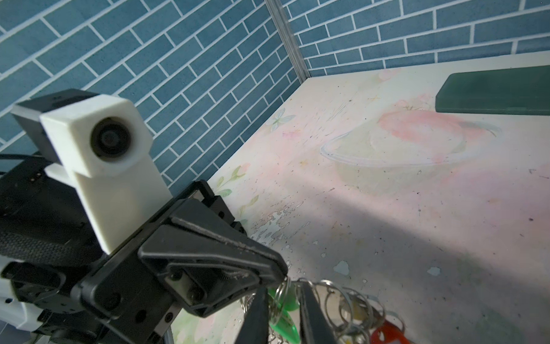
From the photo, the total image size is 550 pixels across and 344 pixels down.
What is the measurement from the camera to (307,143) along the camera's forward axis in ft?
1.618

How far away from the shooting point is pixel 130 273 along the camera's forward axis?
0.369 ft

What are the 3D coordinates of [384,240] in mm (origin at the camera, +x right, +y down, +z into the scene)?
(143, 84, 263)

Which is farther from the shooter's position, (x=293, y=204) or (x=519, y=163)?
(x=293, y=204)

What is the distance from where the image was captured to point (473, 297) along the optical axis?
0.619ft

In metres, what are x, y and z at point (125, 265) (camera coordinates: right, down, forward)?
(-0.080, 0.047, 0.112)

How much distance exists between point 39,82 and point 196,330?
56.5 cm

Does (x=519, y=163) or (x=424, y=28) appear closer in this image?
(x=519, y=163)

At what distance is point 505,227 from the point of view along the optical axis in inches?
8.26

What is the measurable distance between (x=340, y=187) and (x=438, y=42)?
0.390 meters

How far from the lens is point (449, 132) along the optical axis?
12.50 inches

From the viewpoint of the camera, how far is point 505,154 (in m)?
0.255

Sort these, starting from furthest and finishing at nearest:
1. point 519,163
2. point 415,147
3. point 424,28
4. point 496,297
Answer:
point 424,28 → point 415,147 → point 519,163 → point 496,297

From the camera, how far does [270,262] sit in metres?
0.102

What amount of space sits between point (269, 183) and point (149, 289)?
35.8 centimetres

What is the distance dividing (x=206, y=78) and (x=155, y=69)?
13.1 cm

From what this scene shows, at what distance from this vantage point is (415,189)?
11.25 inches

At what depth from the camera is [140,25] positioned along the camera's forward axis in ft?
1.708

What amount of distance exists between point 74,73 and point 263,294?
0.641 metres

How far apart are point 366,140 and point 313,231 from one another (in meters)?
0.201

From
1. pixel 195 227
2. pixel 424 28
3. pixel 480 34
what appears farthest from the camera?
pixel 424 28

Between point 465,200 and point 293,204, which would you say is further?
point 293,204

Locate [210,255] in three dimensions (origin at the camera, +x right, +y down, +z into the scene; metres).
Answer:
(-0.033, 0.041, 0.108)
